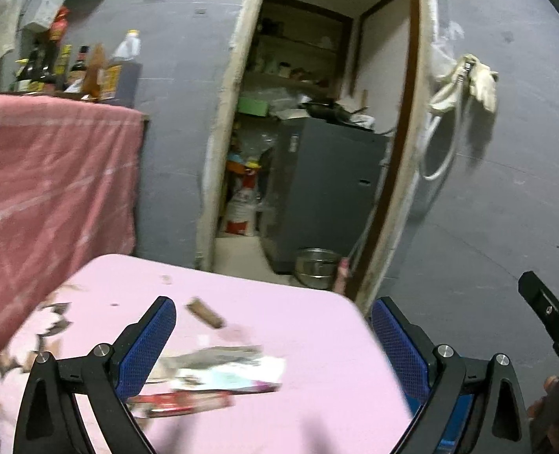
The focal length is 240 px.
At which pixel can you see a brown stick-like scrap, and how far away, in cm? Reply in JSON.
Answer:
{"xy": [205, 312], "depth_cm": 27.1}

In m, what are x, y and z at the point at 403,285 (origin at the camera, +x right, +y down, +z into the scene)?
(0.550, 0.255, 0.941)

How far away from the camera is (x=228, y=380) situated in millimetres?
184

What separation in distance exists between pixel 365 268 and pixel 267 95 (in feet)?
4.897

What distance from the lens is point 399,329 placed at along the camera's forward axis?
0.260 ft

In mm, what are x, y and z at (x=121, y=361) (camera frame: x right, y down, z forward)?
(-50, 43, 56)

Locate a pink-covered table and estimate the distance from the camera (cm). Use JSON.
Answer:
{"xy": [309, 339], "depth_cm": 28.2}

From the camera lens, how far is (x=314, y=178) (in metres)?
1.163

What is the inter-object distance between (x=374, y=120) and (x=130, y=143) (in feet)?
4.605

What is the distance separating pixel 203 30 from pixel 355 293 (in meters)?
1.227

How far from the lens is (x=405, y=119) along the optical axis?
82.7 cm

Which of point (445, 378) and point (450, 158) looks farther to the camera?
point (450, 158)

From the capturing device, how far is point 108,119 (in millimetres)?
359

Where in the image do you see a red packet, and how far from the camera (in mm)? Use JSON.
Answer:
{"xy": [188, 402], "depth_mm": 155}

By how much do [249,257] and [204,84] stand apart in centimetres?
106.2

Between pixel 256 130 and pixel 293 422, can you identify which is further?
pixel 256 130

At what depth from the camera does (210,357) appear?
0.190 metres

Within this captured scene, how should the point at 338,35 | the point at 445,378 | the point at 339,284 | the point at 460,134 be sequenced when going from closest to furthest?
the point at 445,378
the point at 460,134
the point at 339,284
the point at 338,35

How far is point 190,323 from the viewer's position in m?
0.261

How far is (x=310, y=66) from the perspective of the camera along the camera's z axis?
175.0 centimetres
